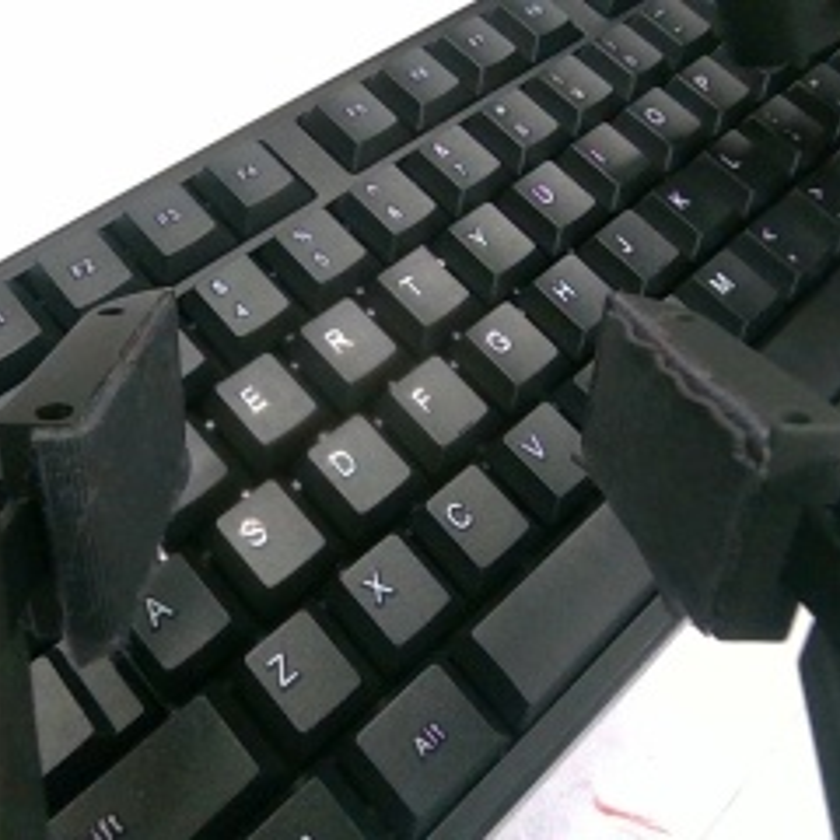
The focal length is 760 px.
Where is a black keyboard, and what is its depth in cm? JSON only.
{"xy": [404, 617], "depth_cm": 11.7}
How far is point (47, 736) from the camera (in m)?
0.10
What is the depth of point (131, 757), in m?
0.11
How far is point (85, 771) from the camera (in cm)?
10.7
